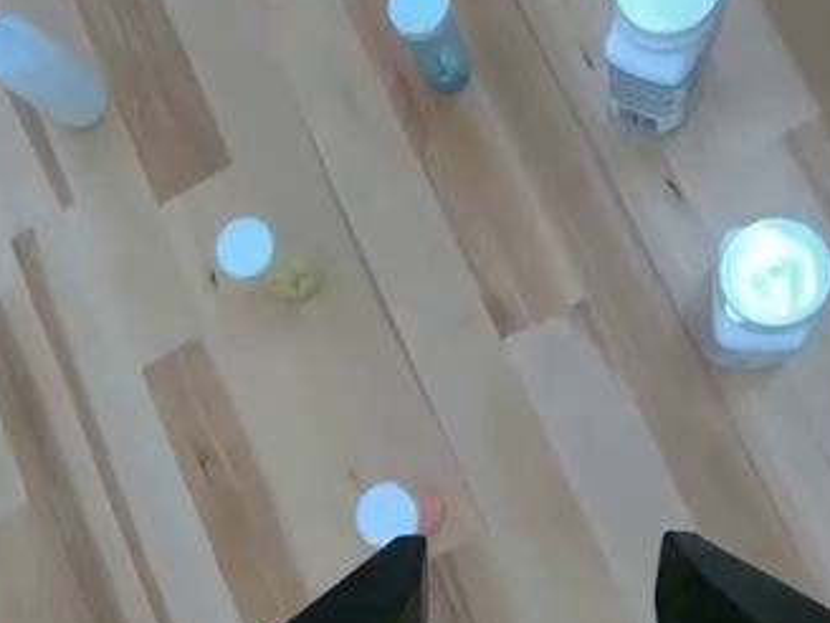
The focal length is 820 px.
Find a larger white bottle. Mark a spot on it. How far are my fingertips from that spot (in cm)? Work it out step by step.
Where the fingertips would meet: at (550, 573), depth ≈ 10.9 cm
Larger white bottle: at (656, 87), depth ≈ 33.4 cm
Ahead = object depth - fingertip depth = 33.4 - 10.9 = 22.5 cm
Right of the fingertips ≈ 6.6 cm
Down from the fingertips ≈ -16.0 cm
Straight-line distance = sqrt(ahead^2 + right^2 + down^2) = sqrt(22.5^2 + 6.6^2 + (-16.0)^2) = 28.4 cm
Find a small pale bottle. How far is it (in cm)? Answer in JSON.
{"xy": [251, 262], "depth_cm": 35.4}
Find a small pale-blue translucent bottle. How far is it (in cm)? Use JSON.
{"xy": [444, 36], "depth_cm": 35.5}
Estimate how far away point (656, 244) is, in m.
0.38
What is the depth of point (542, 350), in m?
0.39
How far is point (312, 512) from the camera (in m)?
0.41
